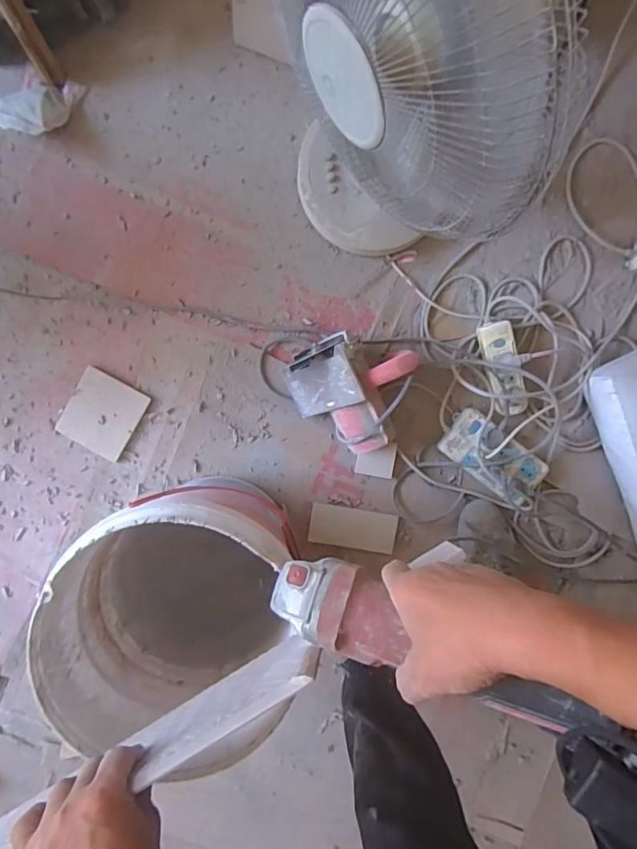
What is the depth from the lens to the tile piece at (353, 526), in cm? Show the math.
Edge pixels: (309, 522), (396, 535)
Physical span across the view: about 16.3 cm
Apparent span = sqrt((396 - 309)^2 + (535 - 522)^2) = 88 px
Focal length: about 490 px
Depth = focal length * physical span / apparent span = 490 * 16.3 / 88 = 90.8 cm
